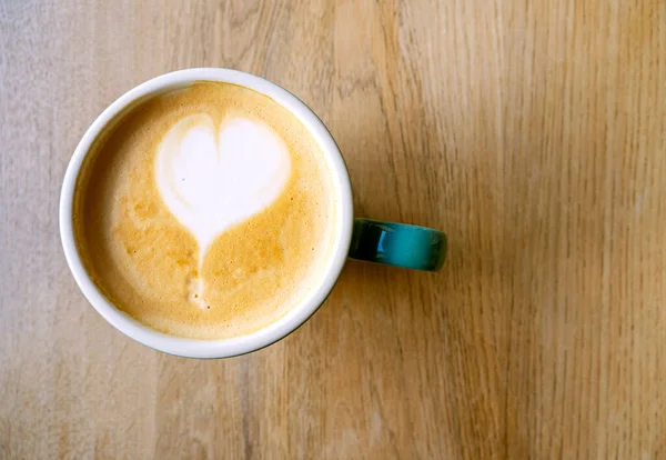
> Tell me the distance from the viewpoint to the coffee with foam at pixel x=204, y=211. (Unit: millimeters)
About 287 millimeters
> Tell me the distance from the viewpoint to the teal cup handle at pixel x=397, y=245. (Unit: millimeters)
About 283 millimeters
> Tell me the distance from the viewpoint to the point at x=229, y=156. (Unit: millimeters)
About 289 millimeters
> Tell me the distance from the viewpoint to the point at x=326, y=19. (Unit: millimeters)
About 324 millimeters
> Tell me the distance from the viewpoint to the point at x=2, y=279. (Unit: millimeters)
About 325 millimeters
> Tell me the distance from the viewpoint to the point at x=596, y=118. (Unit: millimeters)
About 321 millimeters
